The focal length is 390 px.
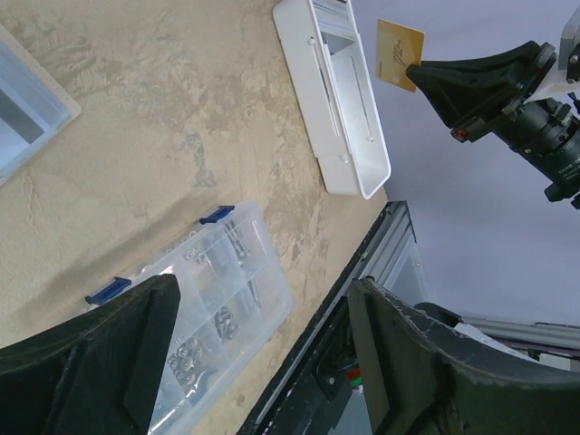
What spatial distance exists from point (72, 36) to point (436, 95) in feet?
1.15

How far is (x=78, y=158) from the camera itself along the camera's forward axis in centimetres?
29.1

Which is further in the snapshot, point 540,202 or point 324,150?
point 540,202

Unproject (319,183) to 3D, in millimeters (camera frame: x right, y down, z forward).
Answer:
(41, -47, 548)

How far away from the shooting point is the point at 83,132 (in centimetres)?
29.5

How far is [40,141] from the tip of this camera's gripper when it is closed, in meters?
0.20

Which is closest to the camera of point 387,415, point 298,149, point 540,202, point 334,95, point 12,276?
point 387,415

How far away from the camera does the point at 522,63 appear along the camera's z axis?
35.7 cm

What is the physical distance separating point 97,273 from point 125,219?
0.05 metres

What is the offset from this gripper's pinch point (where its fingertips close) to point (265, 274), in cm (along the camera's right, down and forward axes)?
(-1.4, 3.2, 24.8)

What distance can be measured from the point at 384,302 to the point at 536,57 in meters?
0.35

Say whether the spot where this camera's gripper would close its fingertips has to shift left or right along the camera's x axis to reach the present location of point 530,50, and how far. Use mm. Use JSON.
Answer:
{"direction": "right", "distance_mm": 225}

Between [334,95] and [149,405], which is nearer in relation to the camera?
[149,405]

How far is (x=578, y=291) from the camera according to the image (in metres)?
0.69

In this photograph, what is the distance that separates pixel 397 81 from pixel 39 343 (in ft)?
1.49

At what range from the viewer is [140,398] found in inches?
4.28

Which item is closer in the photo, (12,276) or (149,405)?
(149,405)

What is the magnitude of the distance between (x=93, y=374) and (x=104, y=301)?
0.660ft

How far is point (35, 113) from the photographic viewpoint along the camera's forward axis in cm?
25.2

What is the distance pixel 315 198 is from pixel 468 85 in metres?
0.23

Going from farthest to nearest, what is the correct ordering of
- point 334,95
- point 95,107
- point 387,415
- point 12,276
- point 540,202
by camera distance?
point 540,202
point 334,95
point 95,107
point 12,276
point 387,415

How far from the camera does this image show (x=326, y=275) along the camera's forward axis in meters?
0.56

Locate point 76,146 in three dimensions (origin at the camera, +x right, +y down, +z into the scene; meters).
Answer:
(-0.161, -0.054, 0.291)

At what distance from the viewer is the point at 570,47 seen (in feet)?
1.00

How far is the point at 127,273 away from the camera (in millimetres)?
320

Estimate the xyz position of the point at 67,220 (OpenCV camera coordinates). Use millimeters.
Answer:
(-165, 2, 284)

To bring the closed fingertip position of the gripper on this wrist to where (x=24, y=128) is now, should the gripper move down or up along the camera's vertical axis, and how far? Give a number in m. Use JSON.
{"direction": "up", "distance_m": 0.083}
